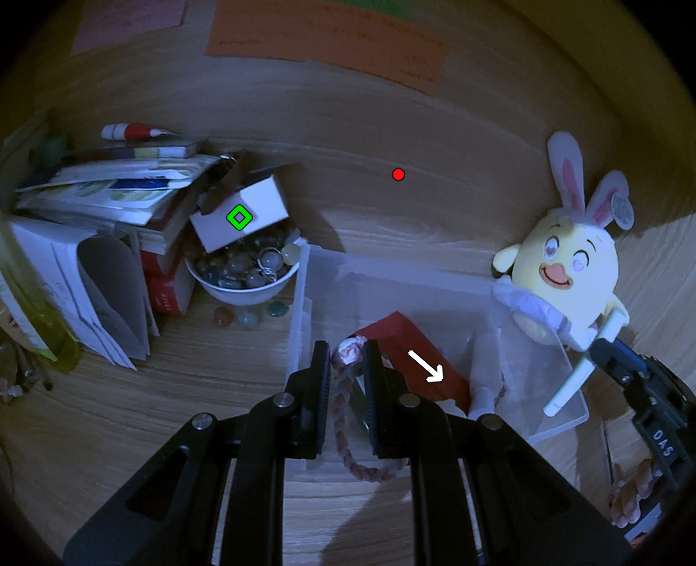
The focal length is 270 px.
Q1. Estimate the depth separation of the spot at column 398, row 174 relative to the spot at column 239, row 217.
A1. About 0.074 m.

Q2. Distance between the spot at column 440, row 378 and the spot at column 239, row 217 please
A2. About 0.201 m.

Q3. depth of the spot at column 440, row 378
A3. About 0.198 m.

